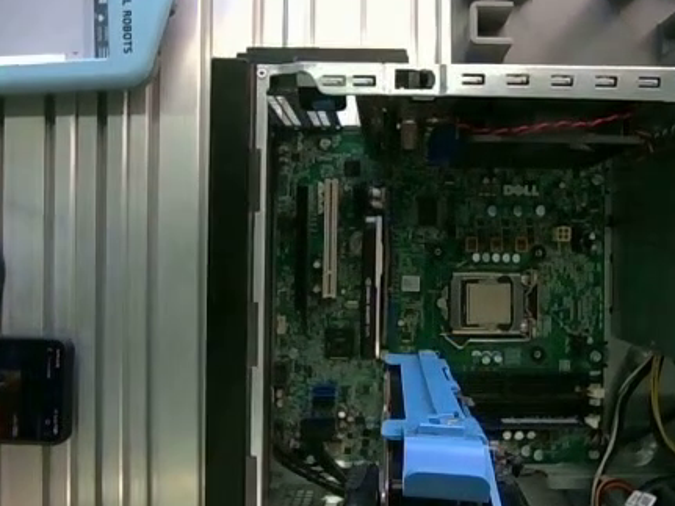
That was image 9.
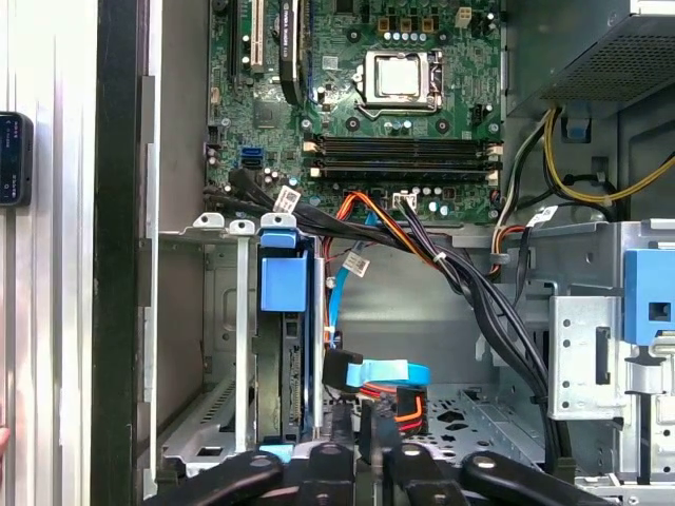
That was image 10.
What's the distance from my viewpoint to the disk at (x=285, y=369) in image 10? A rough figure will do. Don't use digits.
two hundred nine millimetres
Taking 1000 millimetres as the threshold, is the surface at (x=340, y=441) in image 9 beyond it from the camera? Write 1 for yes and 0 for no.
0
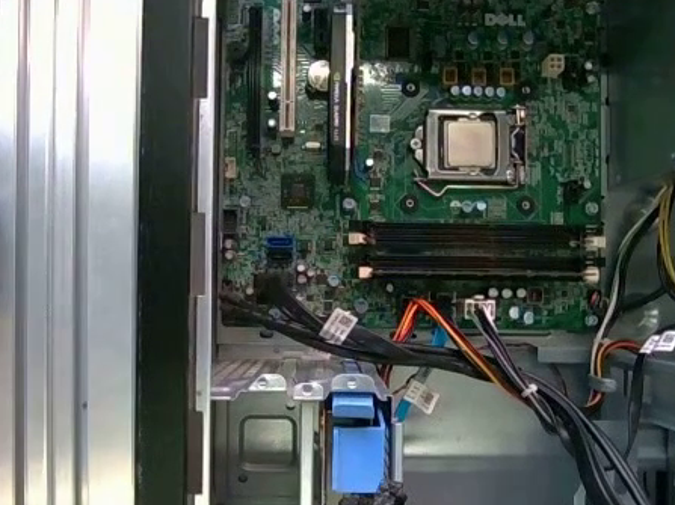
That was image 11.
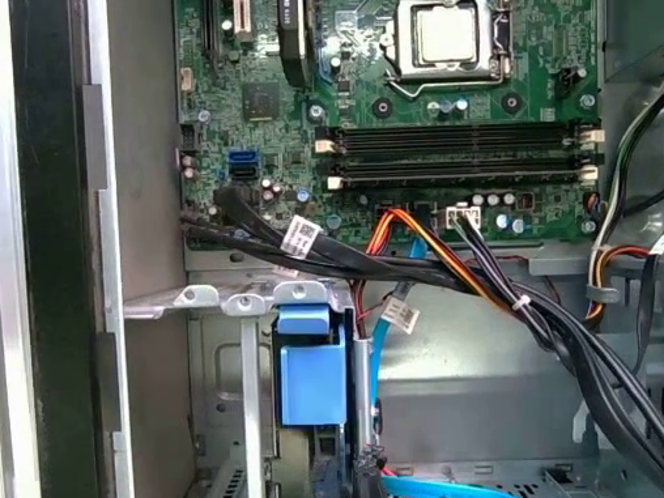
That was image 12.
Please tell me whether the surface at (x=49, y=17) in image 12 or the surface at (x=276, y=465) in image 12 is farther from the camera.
the surface at (x=276, y=465) in image 12
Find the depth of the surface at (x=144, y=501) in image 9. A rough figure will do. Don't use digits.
four hundred eighty-five millimetres
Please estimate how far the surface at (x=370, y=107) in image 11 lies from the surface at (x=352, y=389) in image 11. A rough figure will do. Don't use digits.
two hundred thirteen millimetres
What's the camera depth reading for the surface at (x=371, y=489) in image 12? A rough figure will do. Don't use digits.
one hundred thirty-one millimetres
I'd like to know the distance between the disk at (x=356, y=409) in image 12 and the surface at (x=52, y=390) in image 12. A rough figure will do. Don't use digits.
ninety-eight millimetres
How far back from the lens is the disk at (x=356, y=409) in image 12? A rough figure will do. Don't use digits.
one hundred seventy-nine millimetres
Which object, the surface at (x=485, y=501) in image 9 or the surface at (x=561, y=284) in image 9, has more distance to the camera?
the surface at (x=561, y=284) in image 9
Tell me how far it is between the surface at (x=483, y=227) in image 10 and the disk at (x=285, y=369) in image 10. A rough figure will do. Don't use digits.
two hundred twenty-eight millimetres
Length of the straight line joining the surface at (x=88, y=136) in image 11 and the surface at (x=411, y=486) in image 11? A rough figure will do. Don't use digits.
three hundred sixteen millimetres
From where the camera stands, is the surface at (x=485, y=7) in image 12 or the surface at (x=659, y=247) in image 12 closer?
the surface at (x=659, y=247) in image 12
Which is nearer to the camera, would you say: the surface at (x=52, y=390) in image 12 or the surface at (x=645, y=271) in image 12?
the surface at (x=52, y=390) in image 12
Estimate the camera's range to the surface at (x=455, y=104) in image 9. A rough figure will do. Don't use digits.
three hundred twenty millimetres
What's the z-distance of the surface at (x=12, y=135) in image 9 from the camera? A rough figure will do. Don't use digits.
four hundred ninety-five millimetres
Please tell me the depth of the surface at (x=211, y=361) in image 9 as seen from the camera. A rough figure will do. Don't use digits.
three hundred five millimetres
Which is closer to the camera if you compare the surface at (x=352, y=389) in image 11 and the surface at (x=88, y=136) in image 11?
the surface at (x=352, y=389) in image 11
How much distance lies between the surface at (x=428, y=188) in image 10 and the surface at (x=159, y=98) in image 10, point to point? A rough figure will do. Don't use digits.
two hundred eighteen millimetres
